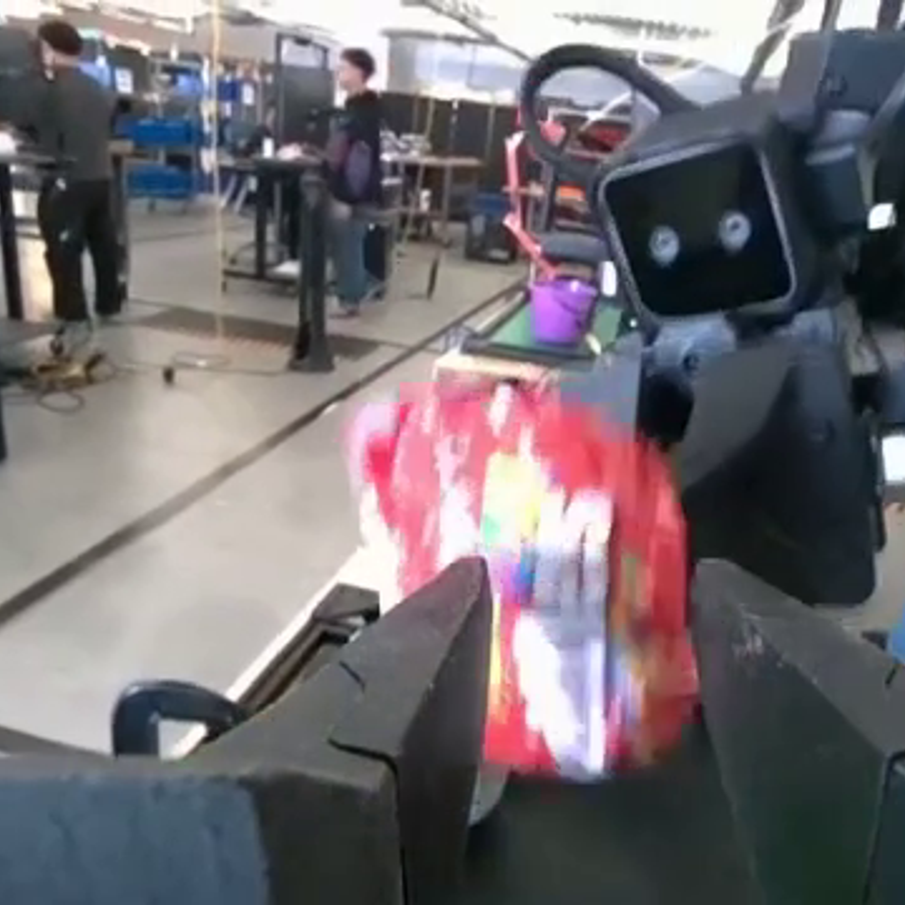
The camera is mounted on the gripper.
What's the left-right separation from the fingertips to the red packet @ (536, 594)? 8 millimetres left or so.
tcp to the red packet @ (536, 594) along the approach axis, how far Around 21 millimetres forward.
